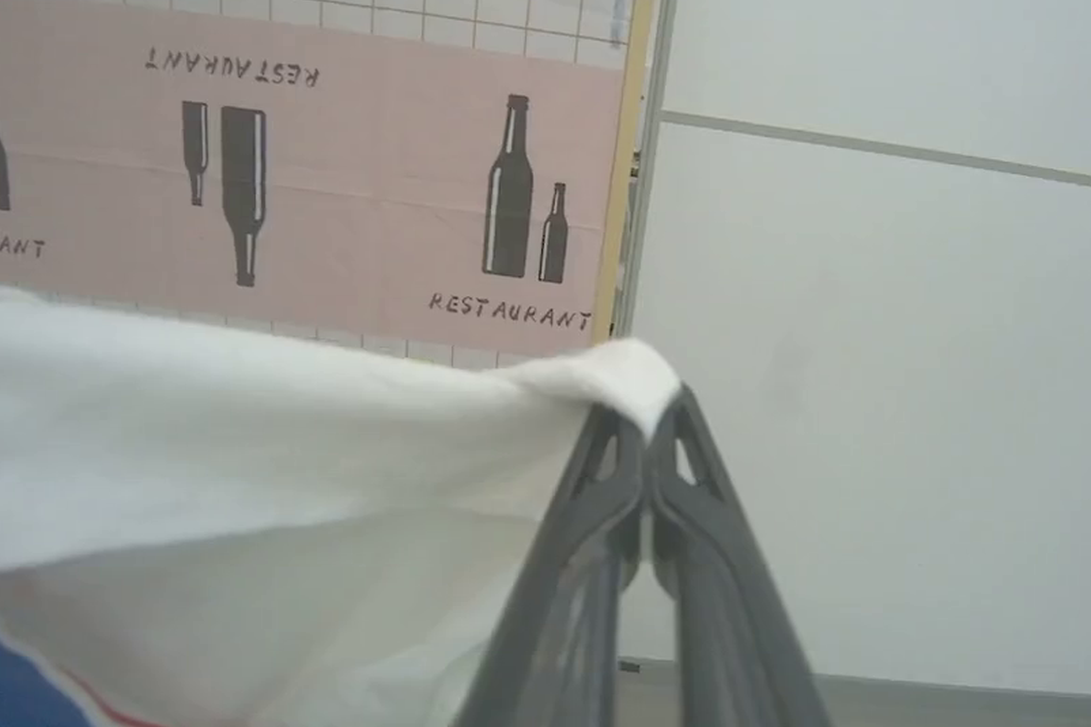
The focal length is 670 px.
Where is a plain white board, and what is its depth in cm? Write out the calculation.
Position in the image: (1048, 381)
Edge pixels: (977, 685), (1056, 182)
Size in pixels = sqrt((1056 - 977)^2 + (685 - 182)^2) = 509 px
Physical size: about 58.5 cm
Depth = focal length * physical size / size in pixels = 670 * 58.5 / 509 = 77.0 cm
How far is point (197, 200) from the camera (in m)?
0.62
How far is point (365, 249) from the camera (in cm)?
63.2
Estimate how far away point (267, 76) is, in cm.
59.3
